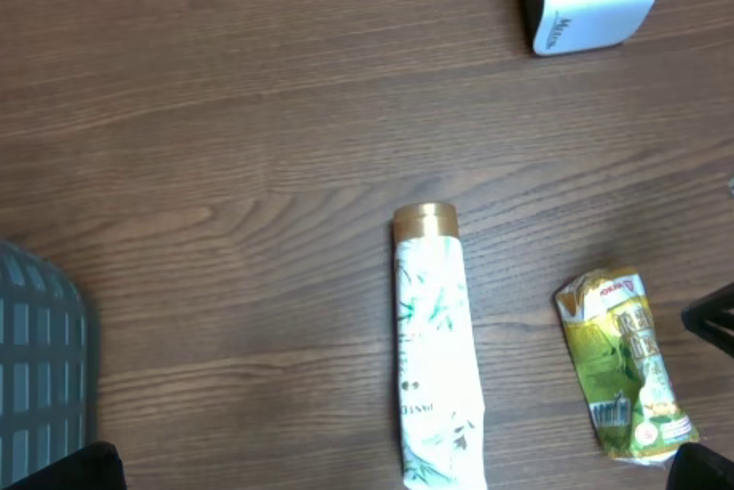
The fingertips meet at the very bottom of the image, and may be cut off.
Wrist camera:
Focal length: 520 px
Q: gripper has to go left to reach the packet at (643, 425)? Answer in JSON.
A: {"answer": false}
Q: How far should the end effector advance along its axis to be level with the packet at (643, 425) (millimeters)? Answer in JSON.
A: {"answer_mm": 201}
